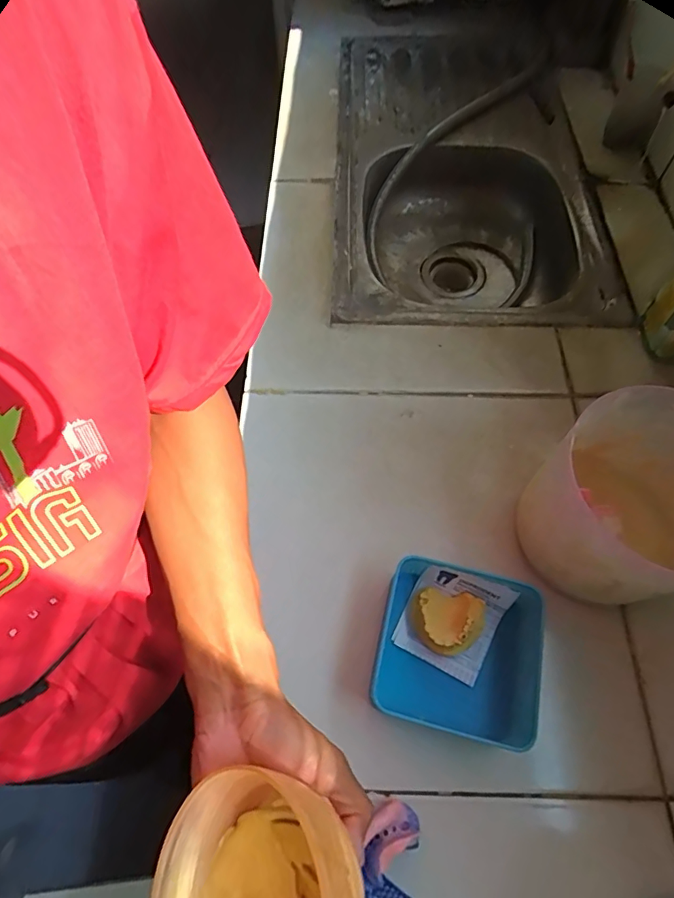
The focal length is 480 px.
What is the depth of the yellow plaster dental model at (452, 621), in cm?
44.7
